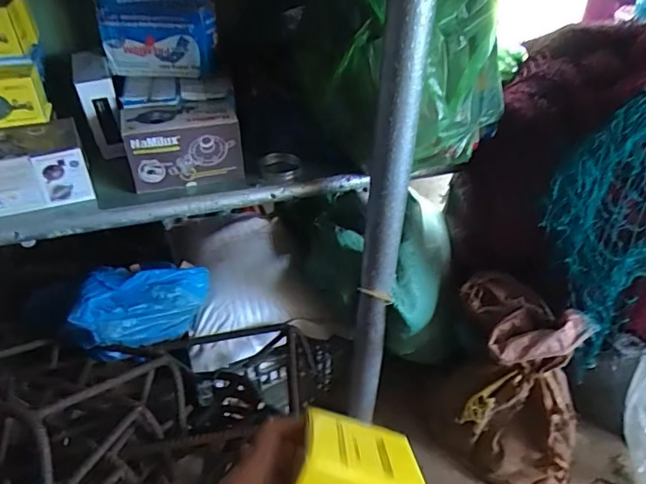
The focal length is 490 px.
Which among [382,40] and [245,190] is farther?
[245,190]

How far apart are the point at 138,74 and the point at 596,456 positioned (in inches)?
50.91

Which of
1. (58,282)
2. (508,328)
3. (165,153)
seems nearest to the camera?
(165,153)

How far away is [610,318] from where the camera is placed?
84.1 cm

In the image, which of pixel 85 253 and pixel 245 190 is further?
pixel 85 253

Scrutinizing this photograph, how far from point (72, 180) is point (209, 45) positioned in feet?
1.04

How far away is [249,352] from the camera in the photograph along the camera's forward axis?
97.0 centimetres

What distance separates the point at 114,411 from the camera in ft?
2.54

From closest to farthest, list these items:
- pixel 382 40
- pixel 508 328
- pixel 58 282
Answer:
pixel 382 40
pixel 508 328
pixel 58 282

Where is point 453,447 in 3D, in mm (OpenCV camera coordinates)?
(299, 471, 1111)

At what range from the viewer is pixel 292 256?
112.6 cm

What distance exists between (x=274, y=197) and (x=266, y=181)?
3.0 cm

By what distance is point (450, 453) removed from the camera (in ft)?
3.66

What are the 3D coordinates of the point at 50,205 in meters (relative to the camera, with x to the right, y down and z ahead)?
(-0.409, -0.055, 0.765)

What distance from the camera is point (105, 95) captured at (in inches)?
31.81

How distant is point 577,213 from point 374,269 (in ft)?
1.10

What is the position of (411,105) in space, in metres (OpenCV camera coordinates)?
(0.118, -0.181, 0.650)

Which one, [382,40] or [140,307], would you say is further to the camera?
[140,307]

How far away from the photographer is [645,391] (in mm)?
961

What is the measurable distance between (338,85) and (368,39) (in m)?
0.08

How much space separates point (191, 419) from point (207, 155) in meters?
0.45

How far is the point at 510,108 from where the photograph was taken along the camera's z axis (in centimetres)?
83.1

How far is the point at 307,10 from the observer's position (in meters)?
0.91
